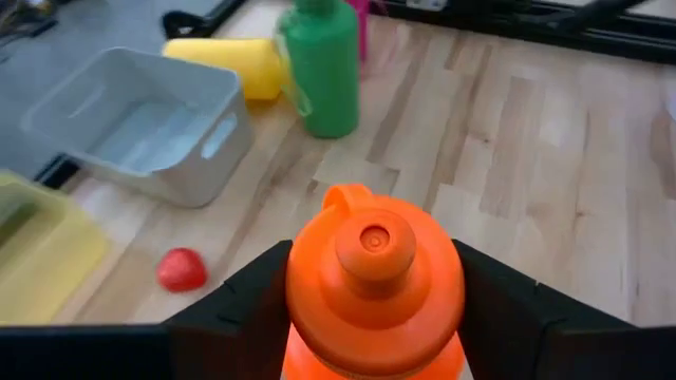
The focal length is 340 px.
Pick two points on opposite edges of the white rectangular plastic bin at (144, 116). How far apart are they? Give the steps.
Actual size ≈ 20.8 cm
Opposite edges: (58, 85), (245, 152)
Size in the image = √((245 − 58)² + (152 − 85)²) = 199 px
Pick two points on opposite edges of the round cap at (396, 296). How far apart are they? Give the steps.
Actual size ≈ 4.4 cm
Opposite edges: (290, 256), (460, 320)
Size in the image = √((460 − 290)² + (320 − 256)²) = 182 px
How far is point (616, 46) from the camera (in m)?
0.443
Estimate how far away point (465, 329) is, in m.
0.089
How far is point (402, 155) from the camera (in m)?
0.385
